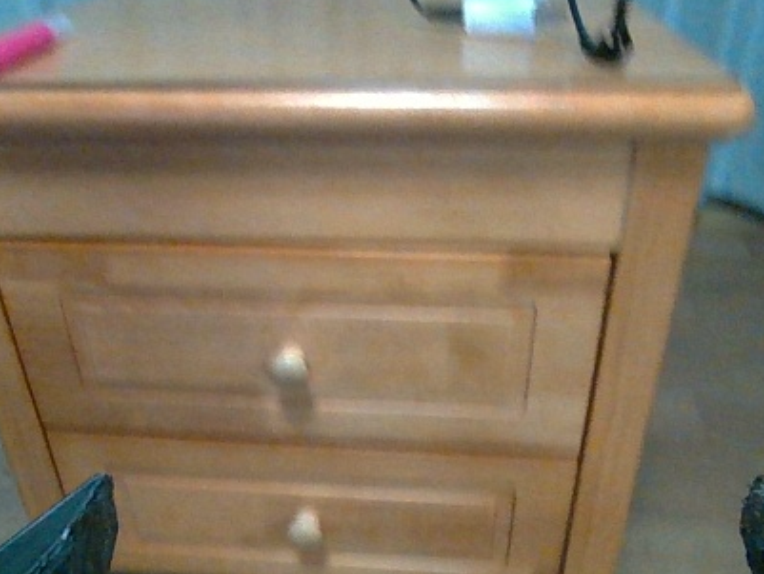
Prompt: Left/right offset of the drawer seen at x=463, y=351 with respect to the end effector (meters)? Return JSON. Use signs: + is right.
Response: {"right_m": 0.058}

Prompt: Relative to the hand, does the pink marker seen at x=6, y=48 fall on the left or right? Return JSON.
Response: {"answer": "left"}

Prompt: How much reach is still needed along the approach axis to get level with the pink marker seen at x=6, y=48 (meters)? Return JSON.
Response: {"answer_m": 0.375}

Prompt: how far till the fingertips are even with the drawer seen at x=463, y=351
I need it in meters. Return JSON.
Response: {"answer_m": 0.316}

